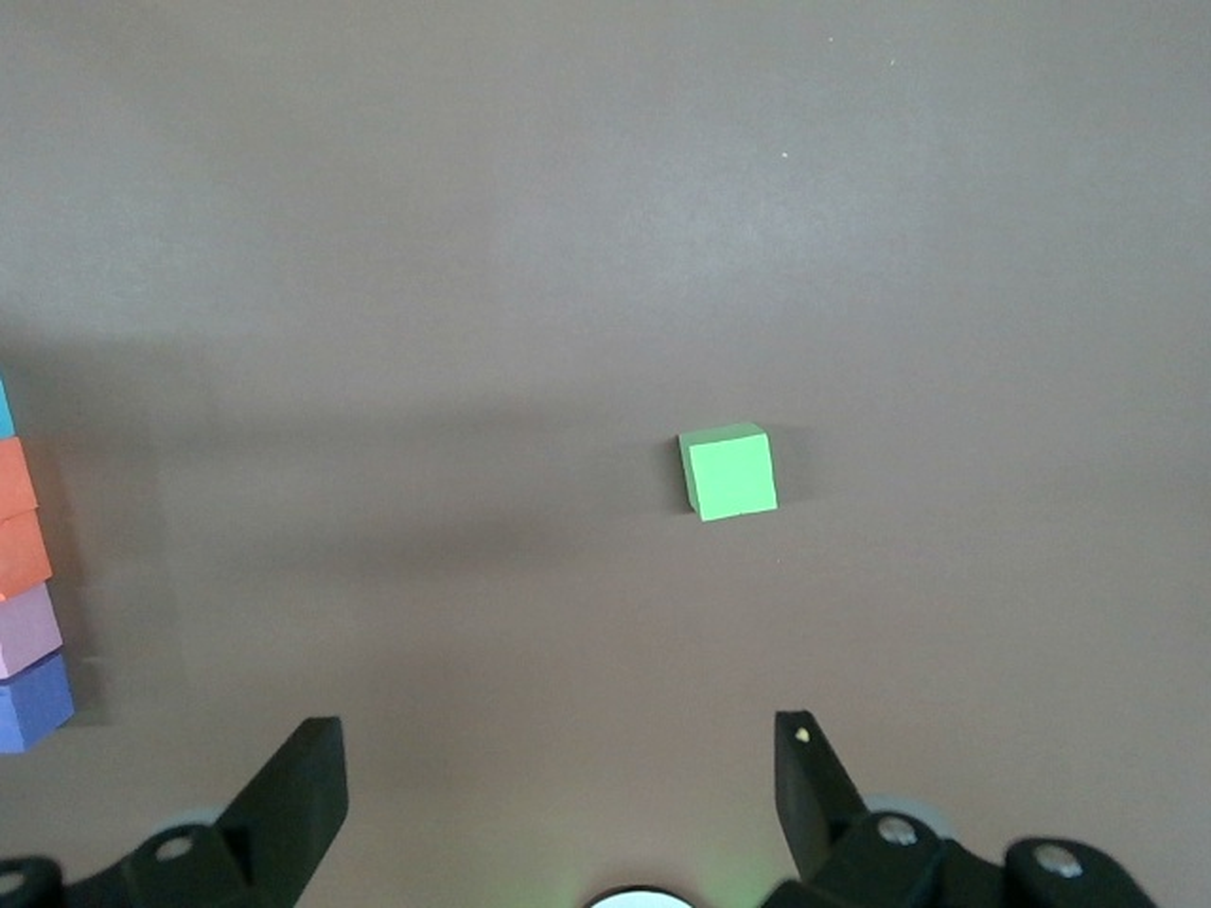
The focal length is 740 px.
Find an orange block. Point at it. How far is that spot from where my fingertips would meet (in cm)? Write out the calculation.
Where the fingertips would meet: pixel (562, 723), depth ≈ 16.4 cm
Orange block: pixel (23, 549), depth ≈ 59.6 cm
Ahead = object depth − fingertip depth = 59.6 − 16.4 = 43.2 cm
Right of the fingertips ≈ -47.2 cm
Down from the fingertips ≈ 1.6 cm
Straight-line distance = √(ahead² + right² + down²) = √(43.2² + (-47.2)² + 1.6²) = 64.0 cm
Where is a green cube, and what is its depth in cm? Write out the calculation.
Pixel: (729, 464)
Edge pixels: (687, 478), (771, 464)
Apparent size = √((771 − 687)² + (478 − 464)²) = 85 px
Real size ≈ 6.4 cm
Distance from the camera = focal length × real size ÷ apparent size = 740 × 6.4 ÷ 85 = 55.7 cm
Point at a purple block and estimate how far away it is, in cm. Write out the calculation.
Pixel: (27, 615)
Edge pixels: (13, 598), (32, 662)
Apparent size = √((32 − 13)² + (662 − 598)²) = 67 px
Real size ≈ 5.6 cm
Distance from the camera = focal length × real size ÷ apparent size = 740 × 5.6 ÷ 67 = 61.9 cm
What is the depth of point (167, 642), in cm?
64.0
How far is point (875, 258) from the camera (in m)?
0.572
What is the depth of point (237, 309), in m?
0.580
